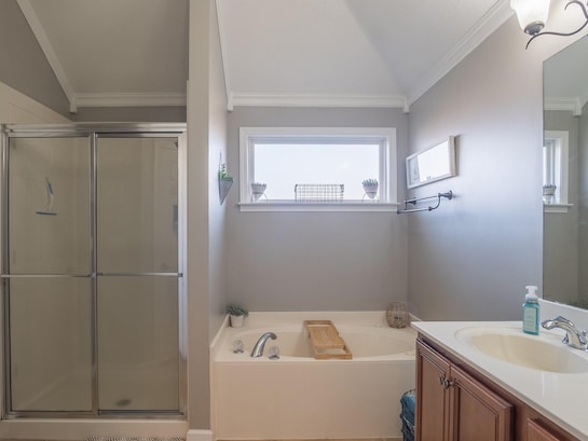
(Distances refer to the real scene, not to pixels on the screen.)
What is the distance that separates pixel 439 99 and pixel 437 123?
160 mm

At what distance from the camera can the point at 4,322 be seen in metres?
1.85

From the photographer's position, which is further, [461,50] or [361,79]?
[361,79]

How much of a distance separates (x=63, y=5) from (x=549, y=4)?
2833 millimetres

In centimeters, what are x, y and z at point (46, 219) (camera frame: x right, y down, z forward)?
(-167, -1, 200)

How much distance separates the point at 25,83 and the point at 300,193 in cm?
216

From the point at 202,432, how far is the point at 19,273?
154 centimetres

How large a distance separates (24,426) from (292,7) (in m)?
3.25

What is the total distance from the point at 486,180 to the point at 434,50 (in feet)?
3.26

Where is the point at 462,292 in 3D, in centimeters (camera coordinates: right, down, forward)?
(104, 45, 192)

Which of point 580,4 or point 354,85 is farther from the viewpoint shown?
point 354,85

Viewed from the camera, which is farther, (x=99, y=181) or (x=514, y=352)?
(x=99, y=181)

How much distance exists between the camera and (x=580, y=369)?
1039 mm

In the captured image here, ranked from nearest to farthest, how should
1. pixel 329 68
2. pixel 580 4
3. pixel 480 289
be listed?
pixel 580 4, pixel 480 289, pixel 329 68

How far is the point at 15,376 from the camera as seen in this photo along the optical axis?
189 centimetres

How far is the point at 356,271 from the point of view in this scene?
270cm

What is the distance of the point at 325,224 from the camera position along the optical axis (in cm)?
269

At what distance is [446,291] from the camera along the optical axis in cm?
211

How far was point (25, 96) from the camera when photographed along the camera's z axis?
2005 mm

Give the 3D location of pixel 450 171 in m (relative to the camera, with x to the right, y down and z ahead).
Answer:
(1.00, -0.31, 1.98)

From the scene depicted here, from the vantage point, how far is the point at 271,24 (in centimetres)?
220

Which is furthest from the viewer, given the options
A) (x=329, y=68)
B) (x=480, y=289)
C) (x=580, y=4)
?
(x=329, y=68)

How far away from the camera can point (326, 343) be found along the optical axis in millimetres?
2117
